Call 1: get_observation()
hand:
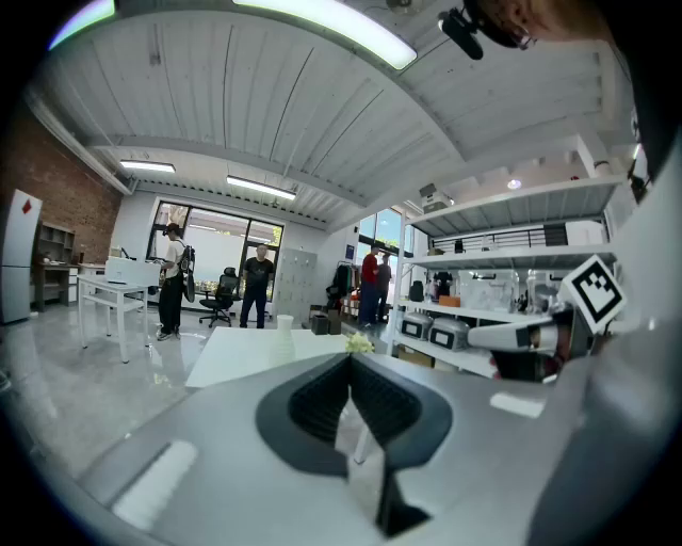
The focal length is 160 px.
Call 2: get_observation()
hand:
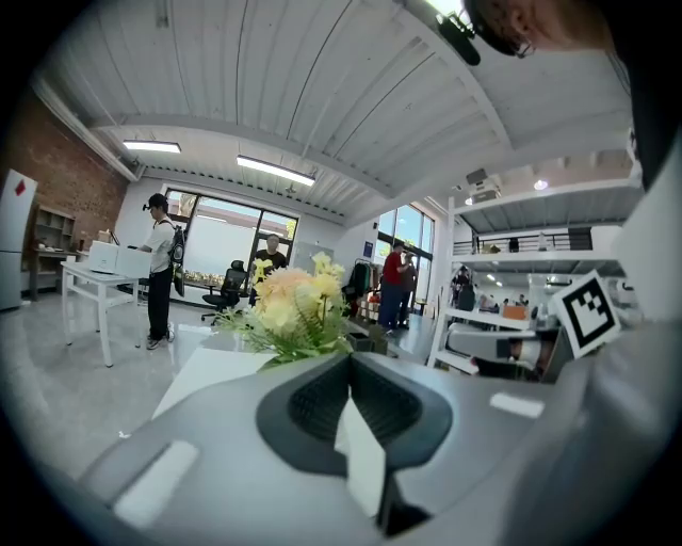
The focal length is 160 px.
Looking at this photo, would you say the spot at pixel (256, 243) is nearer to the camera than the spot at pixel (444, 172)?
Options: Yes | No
No
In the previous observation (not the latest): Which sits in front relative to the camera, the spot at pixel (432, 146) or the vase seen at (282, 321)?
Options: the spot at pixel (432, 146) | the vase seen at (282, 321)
the vase seen at (282, 321)
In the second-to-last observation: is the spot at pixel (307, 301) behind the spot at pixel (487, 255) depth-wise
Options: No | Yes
Yes
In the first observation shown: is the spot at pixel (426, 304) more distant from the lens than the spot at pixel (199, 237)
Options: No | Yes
No
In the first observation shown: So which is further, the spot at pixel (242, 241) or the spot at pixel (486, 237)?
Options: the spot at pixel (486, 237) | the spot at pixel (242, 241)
the spot at pixel (242, 241)
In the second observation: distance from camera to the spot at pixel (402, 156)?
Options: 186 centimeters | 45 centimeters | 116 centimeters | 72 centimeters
186 centimeters
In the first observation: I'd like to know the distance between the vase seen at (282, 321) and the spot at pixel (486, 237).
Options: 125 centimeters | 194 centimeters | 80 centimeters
194 centimeters
